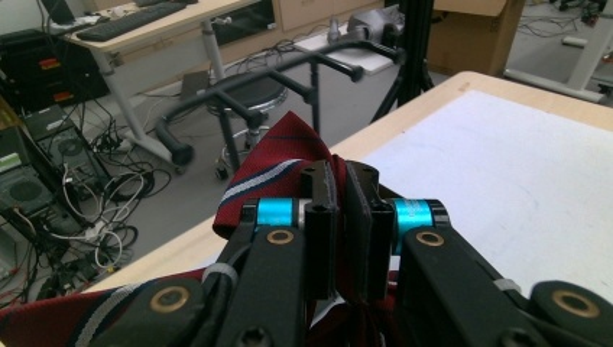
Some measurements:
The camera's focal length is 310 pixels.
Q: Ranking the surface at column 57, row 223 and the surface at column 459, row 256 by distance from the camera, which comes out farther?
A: The surface at column 57, row 223.
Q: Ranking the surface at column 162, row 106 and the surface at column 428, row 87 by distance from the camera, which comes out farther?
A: The surface at column 162, row 106.
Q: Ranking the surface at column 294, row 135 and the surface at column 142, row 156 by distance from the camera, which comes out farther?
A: The surface at column 142, row 156.
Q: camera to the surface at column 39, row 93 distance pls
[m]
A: 2.04 metres.
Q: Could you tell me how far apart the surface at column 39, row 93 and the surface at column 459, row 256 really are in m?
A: 2.72 metres.
